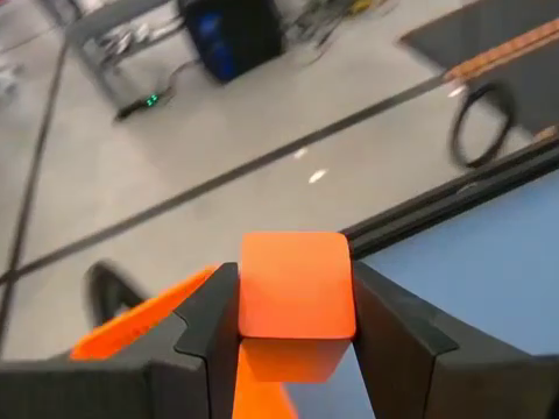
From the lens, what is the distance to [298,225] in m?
1.424

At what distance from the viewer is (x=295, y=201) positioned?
4.929 feet

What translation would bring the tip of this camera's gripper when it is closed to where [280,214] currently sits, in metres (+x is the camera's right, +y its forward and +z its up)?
(-0.005, 1.371, -0.001)

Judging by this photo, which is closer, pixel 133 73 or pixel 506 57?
pixel 506 57

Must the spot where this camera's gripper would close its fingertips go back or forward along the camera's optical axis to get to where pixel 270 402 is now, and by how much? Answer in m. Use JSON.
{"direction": "forward", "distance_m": 0.133}

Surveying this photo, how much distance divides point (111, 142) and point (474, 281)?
2.301m

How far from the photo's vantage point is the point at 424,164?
1.433 m

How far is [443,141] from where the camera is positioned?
148.3 cm

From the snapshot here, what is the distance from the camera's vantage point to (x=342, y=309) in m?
0.096

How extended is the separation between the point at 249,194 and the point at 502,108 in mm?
962

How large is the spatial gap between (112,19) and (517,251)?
2.465m

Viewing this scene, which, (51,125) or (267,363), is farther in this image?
(51,125)

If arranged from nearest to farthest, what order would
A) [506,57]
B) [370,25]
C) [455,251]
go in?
[455,251]
[506,57]
[370,25]

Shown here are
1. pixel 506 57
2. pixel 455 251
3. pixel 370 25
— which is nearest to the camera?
pixel 455 251

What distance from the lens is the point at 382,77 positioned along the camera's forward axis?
6.093 ft

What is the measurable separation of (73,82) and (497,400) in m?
3.530

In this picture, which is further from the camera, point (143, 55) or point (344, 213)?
point (143, 55)

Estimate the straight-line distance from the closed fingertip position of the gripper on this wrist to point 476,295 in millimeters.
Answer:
200

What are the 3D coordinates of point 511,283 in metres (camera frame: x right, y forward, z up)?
(0.157, 0.259, -0.050)

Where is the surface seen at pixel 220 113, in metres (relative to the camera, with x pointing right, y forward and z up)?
(-0.326, 2.069, 0.529)

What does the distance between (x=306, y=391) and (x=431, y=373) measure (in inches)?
8.26

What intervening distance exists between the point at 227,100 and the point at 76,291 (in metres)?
1.266

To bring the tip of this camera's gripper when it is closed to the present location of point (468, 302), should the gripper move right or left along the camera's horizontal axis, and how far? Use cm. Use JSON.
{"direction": "right", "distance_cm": 12.2}

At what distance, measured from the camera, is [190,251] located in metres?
1.490

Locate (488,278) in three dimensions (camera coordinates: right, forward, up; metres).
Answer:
(0.144, 0.265, -0.048)

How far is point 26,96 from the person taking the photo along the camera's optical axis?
3.072 meters

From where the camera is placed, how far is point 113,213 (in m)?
1.777
